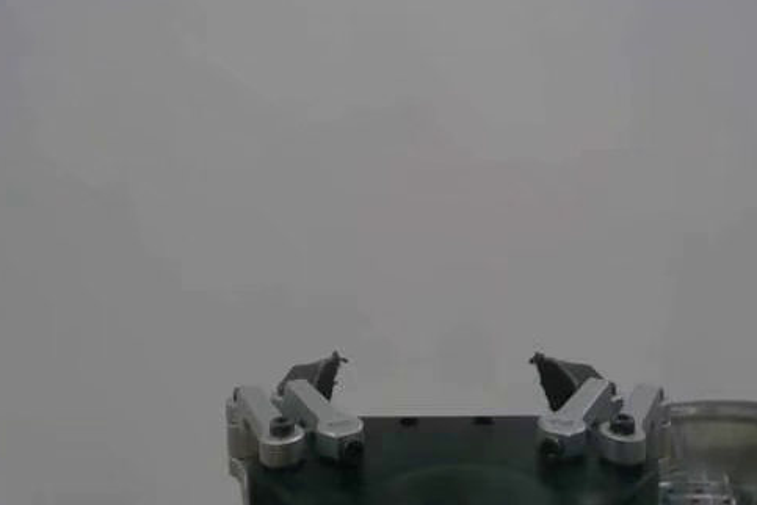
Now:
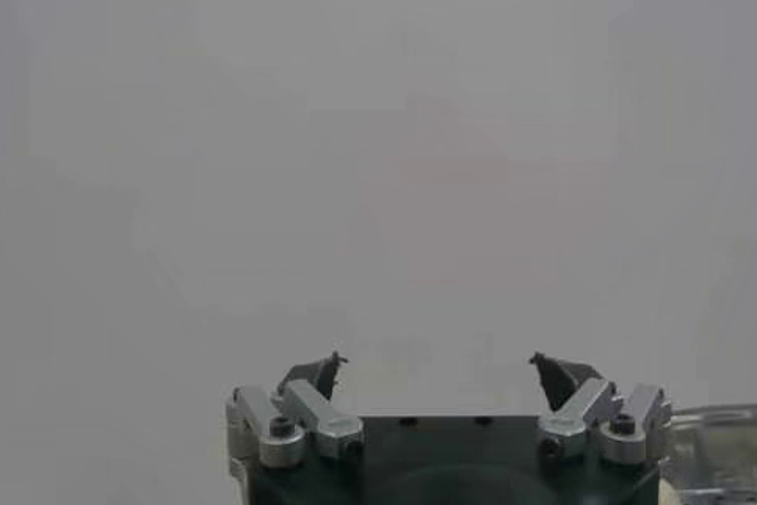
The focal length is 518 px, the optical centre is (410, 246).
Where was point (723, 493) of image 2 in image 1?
[672, 486]
